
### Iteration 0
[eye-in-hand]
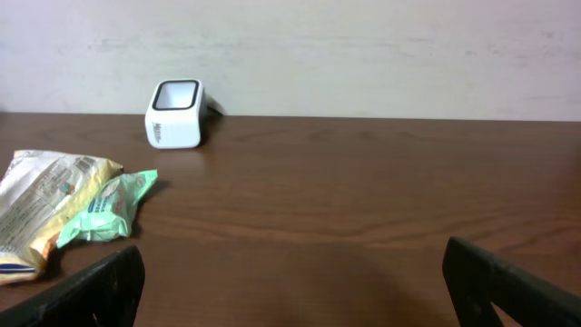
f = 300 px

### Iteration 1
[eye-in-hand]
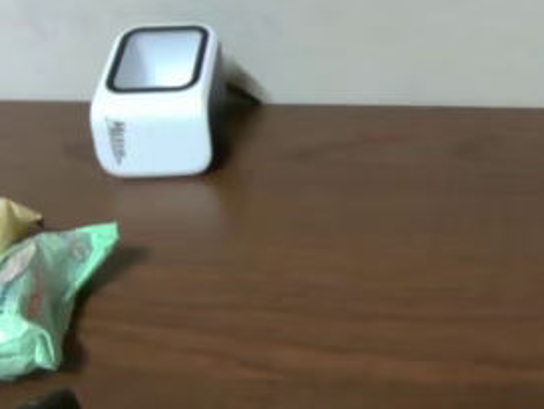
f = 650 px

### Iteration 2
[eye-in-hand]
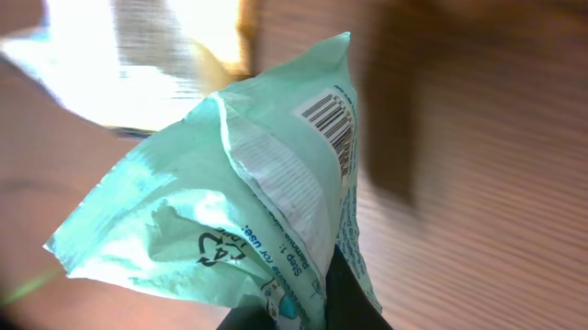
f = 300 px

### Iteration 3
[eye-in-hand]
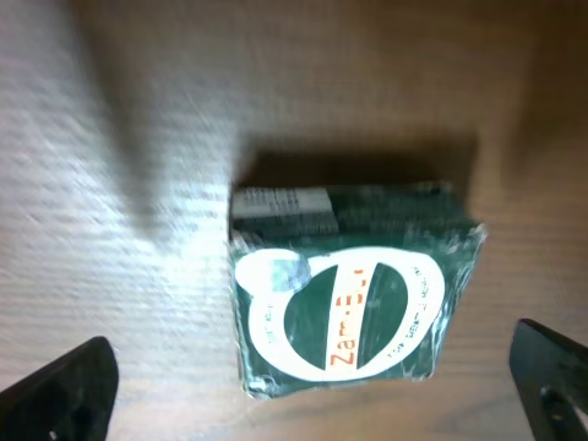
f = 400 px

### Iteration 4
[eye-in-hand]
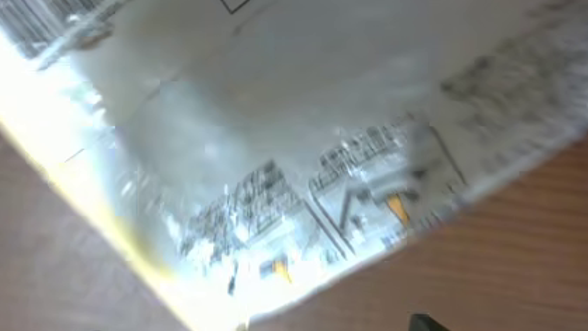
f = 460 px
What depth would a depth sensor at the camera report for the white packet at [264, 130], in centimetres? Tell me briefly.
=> It's roughly 9.8 cm from the lens.
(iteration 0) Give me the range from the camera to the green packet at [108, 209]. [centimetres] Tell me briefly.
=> The green packet at [108, 209] sits about 31.2 cm away.
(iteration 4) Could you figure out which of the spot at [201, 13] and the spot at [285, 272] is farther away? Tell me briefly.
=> The spot at [285, 272] is deeper.
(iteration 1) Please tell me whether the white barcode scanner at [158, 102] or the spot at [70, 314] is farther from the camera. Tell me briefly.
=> The white barcode scanner at [158, 102] is deeper.
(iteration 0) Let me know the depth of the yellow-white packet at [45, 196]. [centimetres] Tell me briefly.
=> Estimated at 31.8 cm.
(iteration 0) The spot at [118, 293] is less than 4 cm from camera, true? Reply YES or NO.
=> NO.
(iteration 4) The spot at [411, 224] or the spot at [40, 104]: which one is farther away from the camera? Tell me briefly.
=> The spot at [411, 224] is deeper.
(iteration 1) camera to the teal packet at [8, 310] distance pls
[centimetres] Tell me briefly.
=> I'd estimate 34.5 cm.
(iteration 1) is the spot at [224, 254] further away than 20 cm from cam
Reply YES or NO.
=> YES.
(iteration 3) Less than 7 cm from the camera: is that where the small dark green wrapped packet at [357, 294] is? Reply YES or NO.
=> NO.
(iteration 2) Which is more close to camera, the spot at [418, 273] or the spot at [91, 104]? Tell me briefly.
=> The spot at [418, 273] is nearer.
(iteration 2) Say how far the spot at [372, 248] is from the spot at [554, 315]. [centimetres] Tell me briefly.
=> Around 9.6 cm.
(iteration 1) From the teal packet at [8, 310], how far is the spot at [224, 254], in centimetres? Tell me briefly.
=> Best guess: 12.9 cm.
